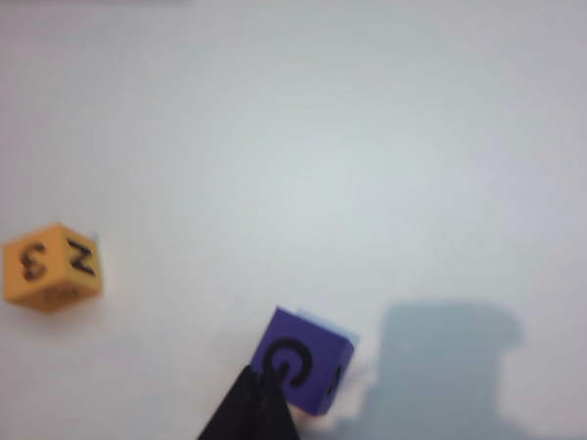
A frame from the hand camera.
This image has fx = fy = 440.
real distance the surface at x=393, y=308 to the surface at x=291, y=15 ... 33.0 centimetres
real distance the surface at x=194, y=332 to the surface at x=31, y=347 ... 14.2 centimetres
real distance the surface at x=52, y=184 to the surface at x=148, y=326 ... 18.8 centimetres
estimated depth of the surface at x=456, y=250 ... 33.7 centimetres
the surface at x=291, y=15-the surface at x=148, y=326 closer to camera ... The surface at x=148, y=326
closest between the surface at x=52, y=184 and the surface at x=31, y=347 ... The surface at x=31, y=347
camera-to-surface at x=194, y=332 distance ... 35.3 centimetres
